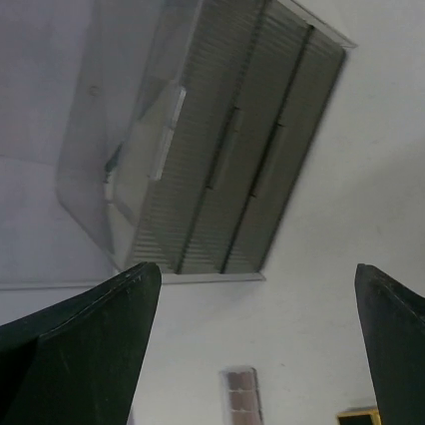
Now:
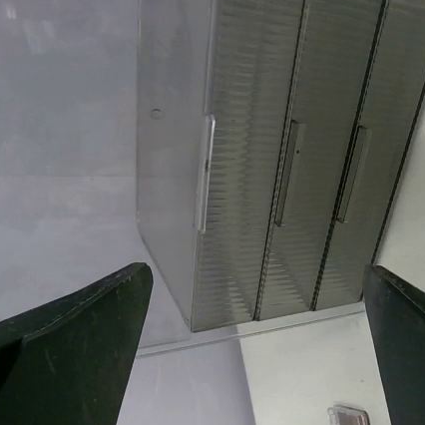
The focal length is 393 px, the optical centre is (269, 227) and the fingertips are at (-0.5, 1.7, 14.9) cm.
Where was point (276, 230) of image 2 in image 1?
[208, 194]
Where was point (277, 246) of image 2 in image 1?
[205, 209]
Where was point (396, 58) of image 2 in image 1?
[309, 80]
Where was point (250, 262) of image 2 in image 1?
[184, 218]
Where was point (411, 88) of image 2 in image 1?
[315, 105]
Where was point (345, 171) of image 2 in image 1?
[264, 157]
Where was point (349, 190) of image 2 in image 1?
[265, 172]
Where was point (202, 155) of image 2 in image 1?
[168, 116]
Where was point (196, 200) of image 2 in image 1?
[155, 153]
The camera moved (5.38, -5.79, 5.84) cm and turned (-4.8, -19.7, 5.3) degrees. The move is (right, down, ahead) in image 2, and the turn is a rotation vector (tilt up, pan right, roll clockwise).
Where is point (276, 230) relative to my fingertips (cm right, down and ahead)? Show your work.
Match in image 1: (208, 194)
Lens distortion: small
Corrected for the turn = (208, 194) rotated by (4.8, 19.7, -5.3) degrees = (340, 160)
Shift in y = 160 - 230 = -70 px
Pixels from centre = 160 - 227 = -67 px
Depth = (focal length · move down - pixels from centre · move ahead) / shift = (393 · (-5.79) - (-67) · 5.84) / (-70) = (-2275.47 - (-391.28)) / (-70) = -1884.19 / (-70) = 26.9 cm
Right of the camera = (x - centre x) · depth / focal length = (276 - 269) · 26.9 / 393 = 0.5 cm
Down from the camera = (y - centre y) · depth / focal length = (230 - 227) · 26.9 / 393 = 0.2 cm
Offset = (right, down, depth) - fingertips = (0.5, 0.2, 26.9) - (-0.5, 1.7, 14.9) = (1.0, -1.5, 12.0) cm
Is that point where the fingertips would close? no
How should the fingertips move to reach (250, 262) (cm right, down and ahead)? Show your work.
Match in image 1: (184, 218)
Lens distortion: small
Corrected for the turn = (184, 218) rotated by (4.8, 19.7, -5.3) degrees = (319, 187)
Shift in y = 187 - 262 = -75 px
Pixels from centre = 187 - 227 = -40 px
Depth = (focal length · move down - pixels from centre · move ahead) / shift = (393 · (-5.79) - (-40) · 5.84) / (-75) = (-2275.47 - (-233.6)) / (-75) = -2041.87 / (-75) = 27.2 cm
Right of the camera = (x - centre x) · depth / focal length = (250 - 269) · 27.2 / 393 = -1.3 cm
Down from the camera = (y - centre y) · depth / focal length = (262 - 227) · 27.2 / 393 = 2.4 cm
Offset = (right, down, depth) - fingertips = (-1.3, 2.4, 27.2) - (-0.5, 1.7, 14.9) = (-0.8, 0.7, 12.3) cm
Is that point where the fingertips would close? no
